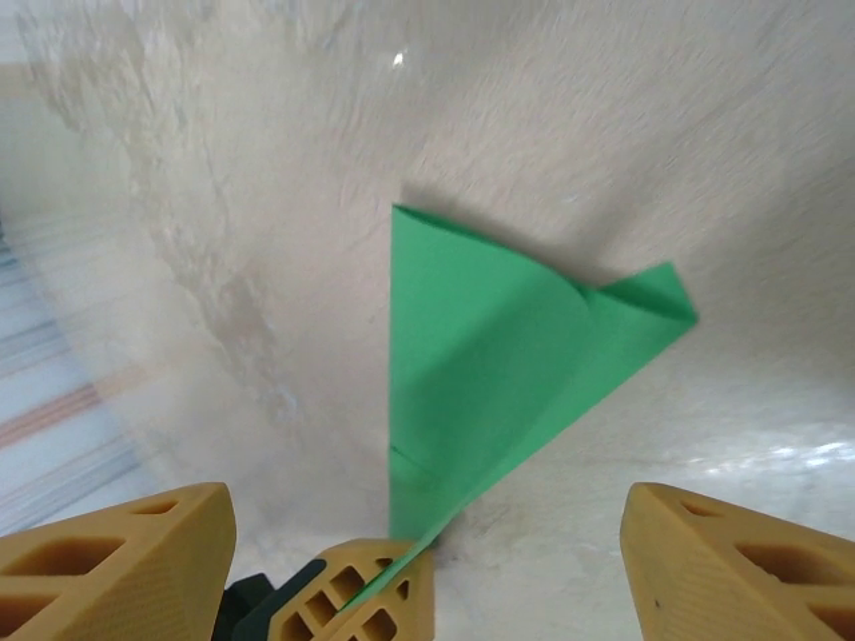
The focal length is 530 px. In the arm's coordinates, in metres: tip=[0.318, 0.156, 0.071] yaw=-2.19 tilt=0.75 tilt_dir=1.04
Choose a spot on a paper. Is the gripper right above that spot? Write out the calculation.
Paper: at (494, 347)
Going straight down, the gripper lands at: (588, 367)
Offset right in the image ≈ -0.028 m
Offset up in the image ≈ -0.007 m, ignoring height (the point only appears above the landing spot because of the viewpoint)
Image right, in the arm's axes = (cos(yaw), sin(yaw)) = (cos(-2.19), sin(-2.19)) = (-0.580, -0.814)
Image up, in the arm's axes = (-sin(yaw), cos(yaw)) = (0.814, -0.580)
Move = offset right * image right + offset up * image up = -0.028 * (-0.580, -0.814) + (-0.007) * (0.814, -0.580) = (0.011, 0.027) m
Target = tip + move = (0.318, 0.156) + (0.011, 0.027) = (0.329, 0.183) m
Length of the move = sqrt(0.011^2 + 0.027^2) = 0.029 m
Lined up (within 0.02 m)? 0.029 >= 0.02, so no
